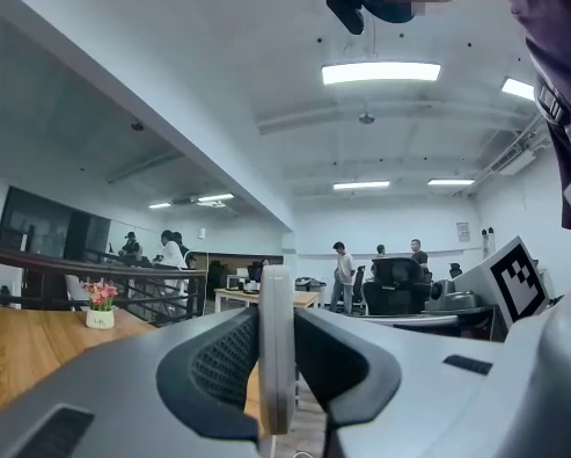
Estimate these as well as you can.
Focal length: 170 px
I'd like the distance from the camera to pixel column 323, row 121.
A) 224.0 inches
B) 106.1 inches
B) 106.1 inches
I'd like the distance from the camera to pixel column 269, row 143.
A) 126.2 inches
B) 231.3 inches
A) 126.2 inches
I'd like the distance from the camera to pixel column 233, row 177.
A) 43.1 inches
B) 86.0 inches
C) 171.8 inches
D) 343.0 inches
B) 86.0 inches
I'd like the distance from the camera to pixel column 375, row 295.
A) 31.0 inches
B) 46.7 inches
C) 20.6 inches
B) 46.7 inches
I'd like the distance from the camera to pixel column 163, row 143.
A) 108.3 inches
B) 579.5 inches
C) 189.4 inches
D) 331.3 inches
A) 108.3 inches
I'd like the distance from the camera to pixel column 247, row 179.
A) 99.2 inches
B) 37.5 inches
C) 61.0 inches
A) 99.2 inches
